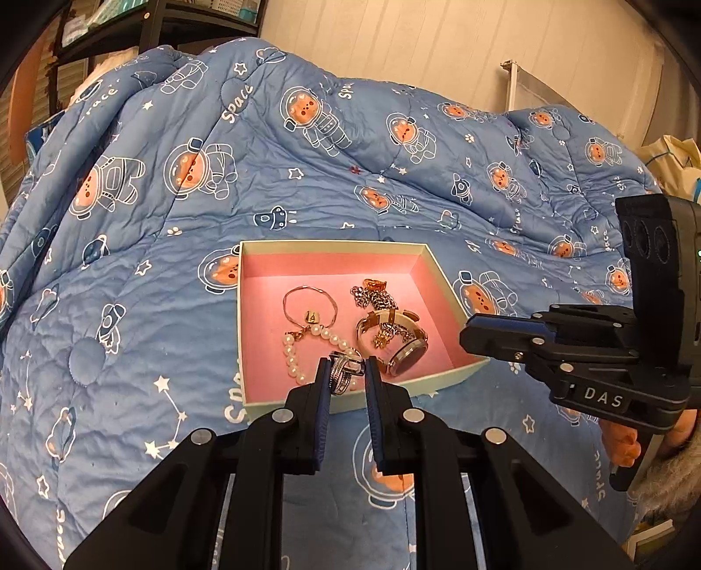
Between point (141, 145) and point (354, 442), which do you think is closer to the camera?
point (354, 442)

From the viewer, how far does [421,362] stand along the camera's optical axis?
0.247m

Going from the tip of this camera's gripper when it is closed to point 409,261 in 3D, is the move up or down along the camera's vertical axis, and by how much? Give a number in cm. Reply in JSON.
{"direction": "up", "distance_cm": 7.4}

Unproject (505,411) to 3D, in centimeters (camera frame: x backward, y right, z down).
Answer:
(-22.0, 15.8, 11.7)

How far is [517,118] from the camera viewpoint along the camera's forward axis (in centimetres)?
55.1

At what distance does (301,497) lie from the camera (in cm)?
14.3

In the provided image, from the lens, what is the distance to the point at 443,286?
0.264 m

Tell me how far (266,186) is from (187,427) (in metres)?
0.322

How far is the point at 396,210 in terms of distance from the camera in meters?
0.426

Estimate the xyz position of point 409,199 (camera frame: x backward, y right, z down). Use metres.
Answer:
(-0.457, 0.108, -0.173)

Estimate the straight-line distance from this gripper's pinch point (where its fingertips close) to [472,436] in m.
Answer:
0.073

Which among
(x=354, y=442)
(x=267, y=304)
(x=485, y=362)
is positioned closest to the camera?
(x=354, y=442)

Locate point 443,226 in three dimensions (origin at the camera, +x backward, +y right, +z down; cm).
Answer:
(-44.9, 16.7, -12.3)

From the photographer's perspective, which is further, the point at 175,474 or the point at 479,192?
the point at 479,192

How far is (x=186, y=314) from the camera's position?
0.215m

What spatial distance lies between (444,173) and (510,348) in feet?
1.372

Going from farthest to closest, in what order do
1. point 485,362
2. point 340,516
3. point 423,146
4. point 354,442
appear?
point 423,146 > point 485,362 > point 354,442 > point 340,516

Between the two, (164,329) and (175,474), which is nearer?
(175,474)

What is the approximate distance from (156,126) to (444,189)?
1.576 feet

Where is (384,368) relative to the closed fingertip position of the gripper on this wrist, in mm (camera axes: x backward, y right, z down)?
(-97, 30, 29)

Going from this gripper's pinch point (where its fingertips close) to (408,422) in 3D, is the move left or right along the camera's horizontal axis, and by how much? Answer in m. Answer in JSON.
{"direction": "right", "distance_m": 0.018}

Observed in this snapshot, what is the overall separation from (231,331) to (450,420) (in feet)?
0.690

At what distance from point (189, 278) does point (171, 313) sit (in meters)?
0.047

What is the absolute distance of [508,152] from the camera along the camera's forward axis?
18.77 inches

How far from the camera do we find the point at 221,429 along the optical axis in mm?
163

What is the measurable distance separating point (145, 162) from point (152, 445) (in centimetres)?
30.2

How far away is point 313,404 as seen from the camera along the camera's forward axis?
8.8cm
